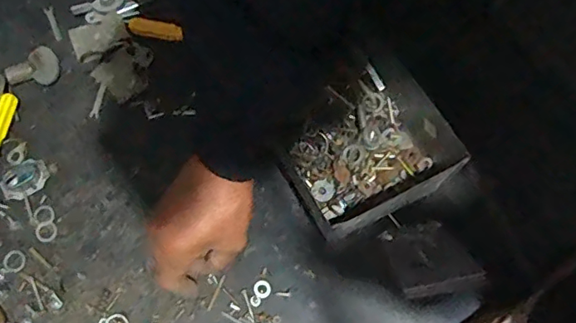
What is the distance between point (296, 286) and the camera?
1.628 feet

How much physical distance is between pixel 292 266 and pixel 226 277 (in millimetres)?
65

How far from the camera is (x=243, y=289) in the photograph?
493mm

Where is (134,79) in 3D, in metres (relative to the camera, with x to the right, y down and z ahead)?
(-0.171, -0.092, 0.563)

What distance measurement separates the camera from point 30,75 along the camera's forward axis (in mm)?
548

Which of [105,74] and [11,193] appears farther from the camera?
[105,74]

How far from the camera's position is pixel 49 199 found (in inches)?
20.04

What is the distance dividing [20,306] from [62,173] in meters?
0.139

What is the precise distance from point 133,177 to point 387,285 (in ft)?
0.902

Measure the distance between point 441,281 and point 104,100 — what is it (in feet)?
1.286

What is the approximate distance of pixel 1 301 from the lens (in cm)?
46.4

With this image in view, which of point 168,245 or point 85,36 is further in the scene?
point 85,36

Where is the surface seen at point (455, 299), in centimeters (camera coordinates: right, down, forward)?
(15.2, 12.8, 50.3)

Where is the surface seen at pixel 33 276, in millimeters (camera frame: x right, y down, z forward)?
(-249, 113, 478)

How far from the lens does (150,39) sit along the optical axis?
0.576m

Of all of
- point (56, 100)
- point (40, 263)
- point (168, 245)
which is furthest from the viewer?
point (56, 100)

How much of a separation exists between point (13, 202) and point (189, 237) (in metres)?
0.224

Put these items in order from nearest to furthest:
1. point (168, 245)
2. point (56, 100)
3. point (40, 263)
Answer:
1. point (168, 245)
2. point (40, 263)
3. point (56, 100)

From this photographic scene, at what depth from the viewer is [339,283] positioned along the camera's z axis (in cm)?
50.3

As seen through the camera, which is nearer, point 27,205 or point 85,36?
point 27,205

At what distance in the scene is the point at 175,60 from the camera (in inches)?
22.29

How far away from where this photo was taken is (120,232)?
50.4cm

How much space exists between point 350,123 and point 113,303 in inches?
11.51
